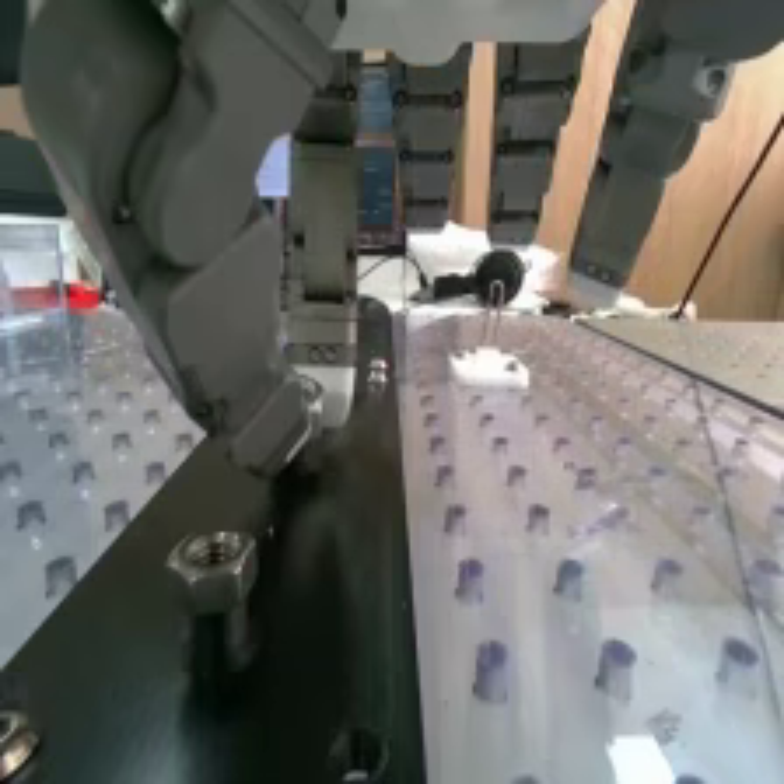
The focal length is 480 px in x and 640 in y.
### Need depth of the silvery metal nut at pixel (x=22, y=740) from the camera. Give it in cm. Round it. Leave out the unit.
7

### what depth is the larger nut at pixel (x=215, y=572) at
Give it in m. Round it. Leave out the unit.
0.08

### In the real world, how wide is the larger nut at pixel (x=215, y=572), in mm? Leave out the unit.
13

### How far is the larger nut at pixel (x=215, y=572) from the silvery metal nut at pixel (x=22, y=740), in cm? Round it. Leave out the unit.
3

